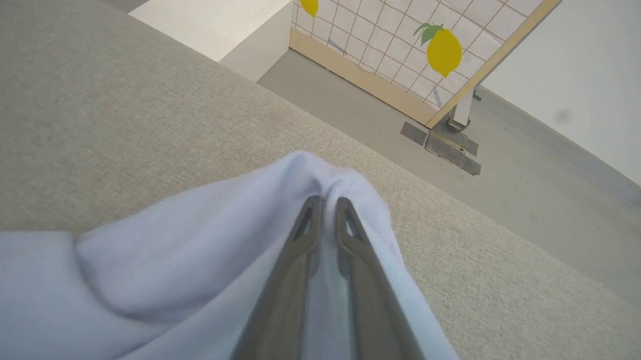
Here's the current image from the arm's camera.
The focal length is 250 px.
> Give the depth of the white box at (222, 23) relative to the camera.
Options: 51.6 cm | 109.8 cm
51.6 cm
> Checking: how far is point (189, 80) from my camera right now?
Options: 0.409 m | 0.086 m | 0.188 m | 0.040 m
0.188 m
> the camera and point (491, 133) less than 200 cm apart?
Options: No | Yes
Yes
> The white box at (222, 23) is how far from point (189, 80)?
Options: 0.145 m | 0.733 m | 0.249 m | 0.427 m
0.427 m
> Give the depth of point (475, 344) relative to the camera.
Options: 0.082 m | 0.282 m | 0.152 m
0.152 m
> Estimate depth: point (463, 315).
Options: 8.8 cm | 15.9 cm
15.9 cm
